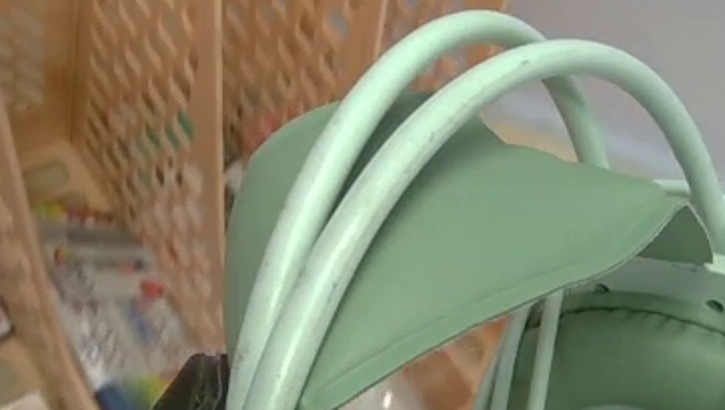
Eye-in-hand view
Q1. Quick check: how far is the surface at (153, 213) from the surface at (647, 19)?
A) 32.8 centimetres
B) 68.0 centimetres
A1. A

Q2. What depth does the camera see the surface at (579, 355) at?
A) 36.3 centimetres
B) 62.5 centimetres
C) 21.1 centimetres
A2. C

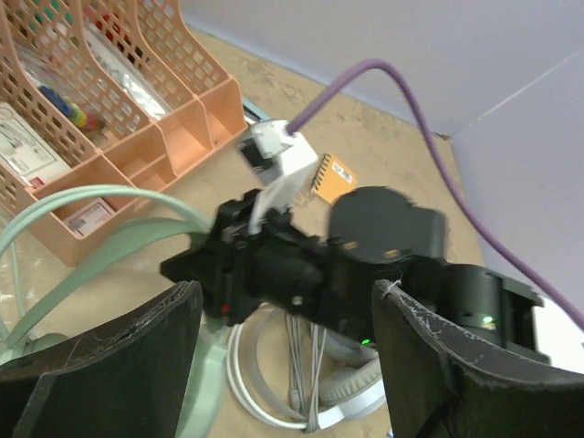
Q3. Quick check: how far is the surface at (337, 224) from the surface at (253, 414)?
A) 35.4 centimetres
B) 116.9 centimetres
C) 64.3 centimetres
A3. A

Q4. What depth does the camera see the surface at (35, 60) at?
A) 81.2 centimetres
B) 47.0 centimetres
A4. B

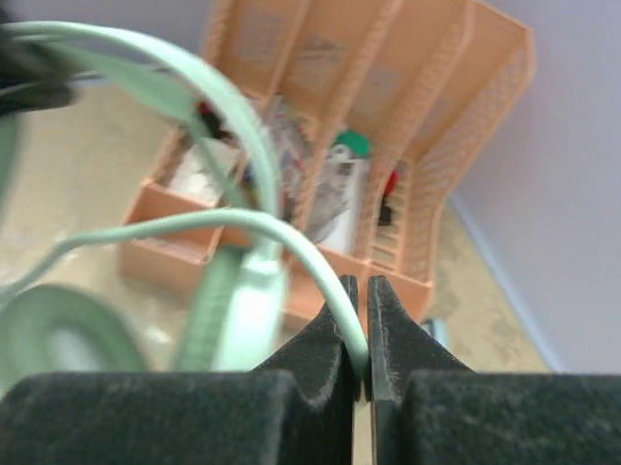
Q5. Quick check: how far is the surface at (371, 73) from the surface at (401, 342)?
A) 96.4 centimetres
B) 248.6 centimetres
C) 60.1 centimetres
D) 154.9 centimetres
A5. C

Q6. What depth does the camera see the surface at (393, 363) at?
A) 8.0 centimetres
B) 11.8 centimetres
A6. A

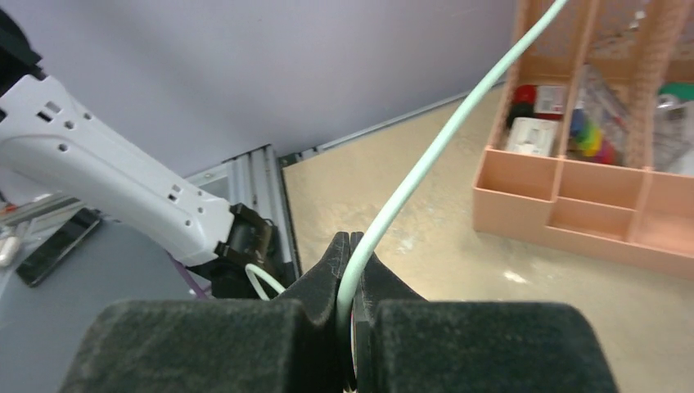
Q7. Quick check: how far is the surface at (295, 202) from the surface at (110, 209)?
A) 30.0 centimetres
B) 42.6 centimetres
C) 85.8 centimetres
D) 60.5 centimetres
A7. A

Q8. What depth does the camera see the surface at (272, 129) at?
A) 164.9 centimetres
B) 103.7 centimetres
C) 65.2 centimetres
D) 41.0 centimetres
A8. C

